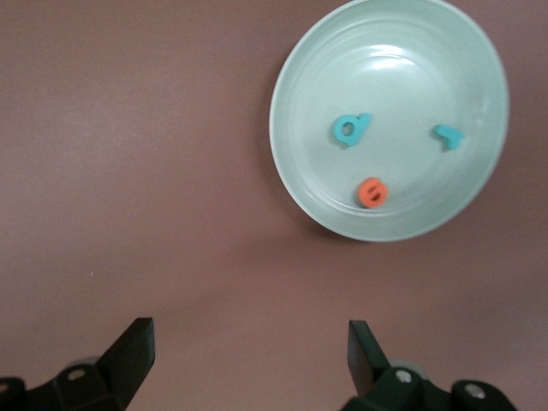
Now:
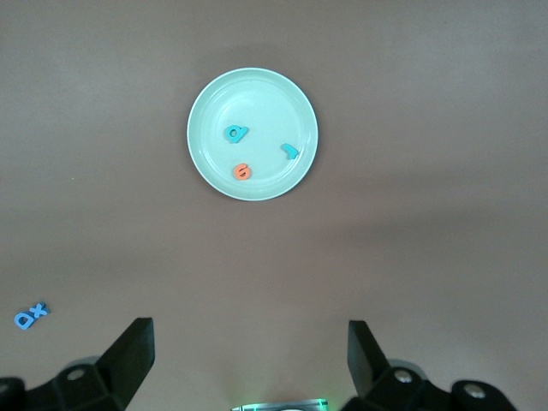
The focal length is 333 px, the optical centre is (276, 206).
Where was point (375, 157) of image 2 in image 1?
out of view
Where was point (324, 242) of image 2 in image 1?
[522, 274]
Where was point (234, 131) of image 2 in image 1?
[348, 125]
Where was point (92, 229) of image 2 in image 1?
hidden
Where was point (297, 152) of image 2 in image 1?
[462, 135]
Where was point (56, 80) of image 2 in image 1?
[22, 117]
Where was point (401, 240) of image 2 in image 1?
out of view
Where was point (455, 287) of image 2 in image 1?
out of view
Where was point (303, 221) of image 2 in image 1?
[483, 248]
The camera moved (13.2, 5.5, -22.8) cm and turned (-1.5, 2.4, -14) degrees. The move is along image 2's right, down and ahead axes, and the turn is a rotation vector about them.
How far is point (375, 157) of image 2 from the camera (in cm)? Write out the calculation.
In image 1: out of view, so can't triangulate
Estimated depth: about 54.0 cm
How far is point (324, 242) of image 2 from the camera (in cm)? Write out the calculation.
In image 1: (522, 274)
Lens distortion: small
Corrected for the turn = (522, 274) rotated by (1.5, -2.4, 14) degrees = (478, 317)
Disparity in x = 478 - 324 = 154 px
Pixels from centre = 478 - 276 = 202 px
Depth = (focal length * move right - pixels from centre * move ahead) / disparity = (333 * 13.2 - 202 * (-22.8)) / 154 = (4395.6 - (-4605.6)) / 154 = 9001.2 / 154 = 58.4 cm
